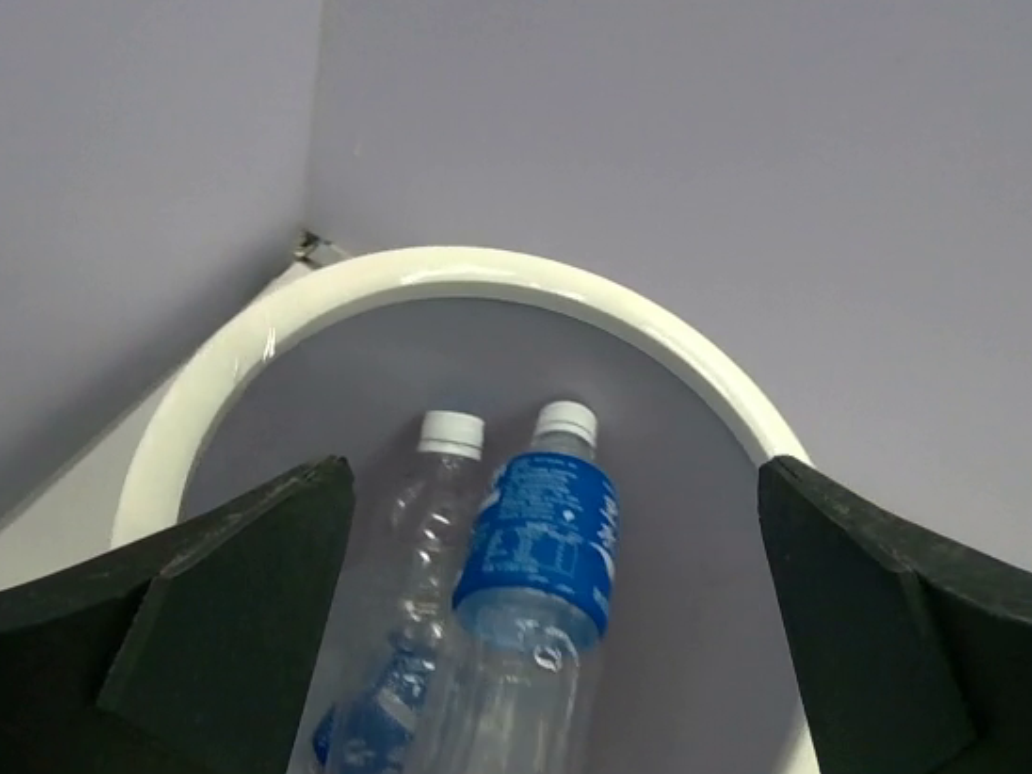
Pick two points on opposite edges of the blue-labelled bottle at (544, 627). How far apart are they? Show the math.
Actual size ≈ 5.9 cm
Endpoints: (454, 611), (600, 638)
Size in the image = √((600 − 454)² + (638 − 611)²) = 148 px
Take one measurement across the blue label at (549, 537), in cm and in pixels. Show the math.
Actual size ≈ 5.9 cm
Endpoints: (477, 523), (614, 550)
Size in the image = √((614 − 477)² + (550 − 523)²) = 140 px
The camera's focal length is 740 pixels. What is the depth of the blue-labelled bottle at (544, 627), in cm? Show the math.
Depth = focal length × actual size ÷ size in the image = 740 × 5.9 ÷ 148 = 29.5 cm
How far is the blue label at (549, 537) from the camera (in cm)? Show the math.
Depth = focal length × actual size ÷ size in the image = 740 × 5.9 ÷ 140 = 31.2 cm
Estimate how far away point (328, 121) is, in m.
0.566
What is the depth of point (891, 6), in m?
0.380
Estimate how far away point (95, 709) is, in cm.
7.2
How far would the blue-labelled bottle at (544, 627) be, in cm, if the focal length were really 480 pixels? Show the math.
Depth = focal length × actual size ÷ size in the image = 480 × 5.9 ÷ 148 = 19.1 cm
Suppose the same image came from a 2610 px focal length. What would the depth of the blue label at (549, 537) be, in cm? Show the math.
Depth = focal length × actual size ÷ size in the image = 2610 × 5.9 ÷ 140 = 110.0 cm
